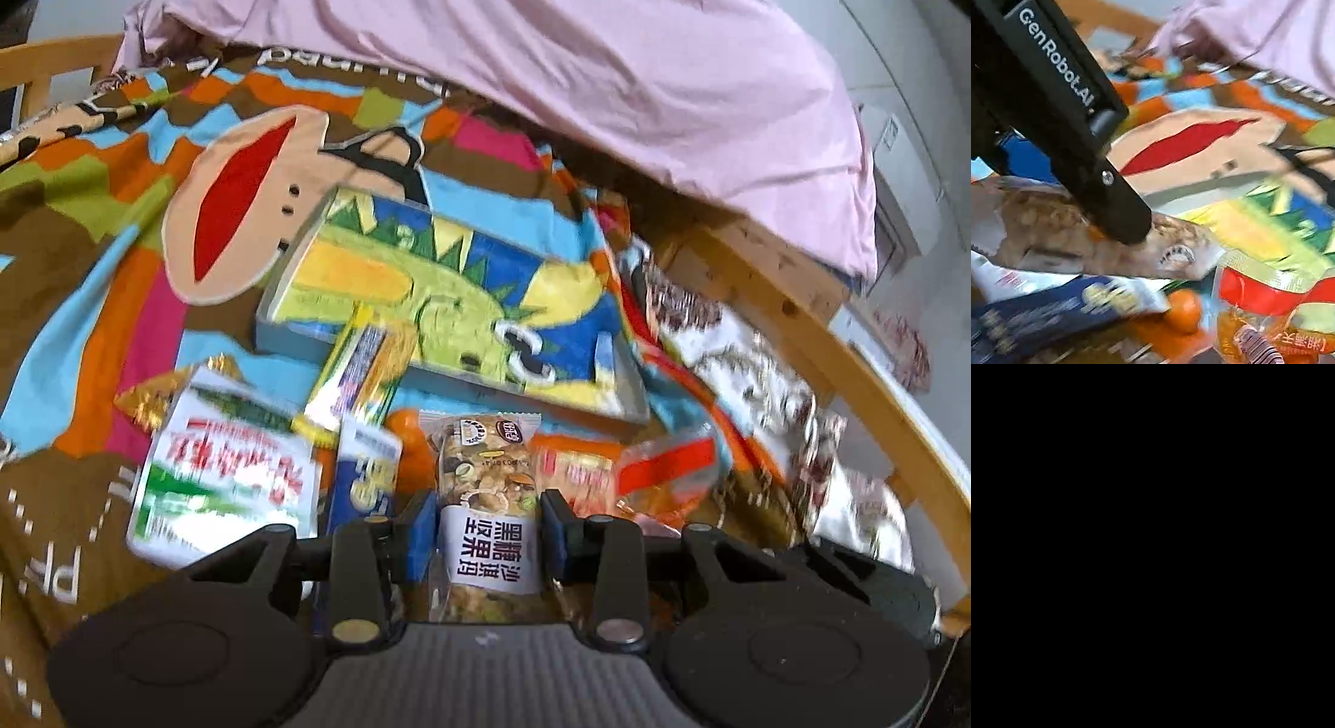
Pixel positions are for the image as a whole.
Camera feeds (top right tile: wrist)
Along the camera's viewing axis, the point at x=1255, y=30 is 98 centimetres out.
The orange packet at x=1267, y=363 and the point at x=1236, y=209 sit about 43 centimetres from each other.
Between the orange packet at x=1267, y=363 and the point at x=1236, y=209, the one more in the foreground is the orange packet at x=1267, y=363.
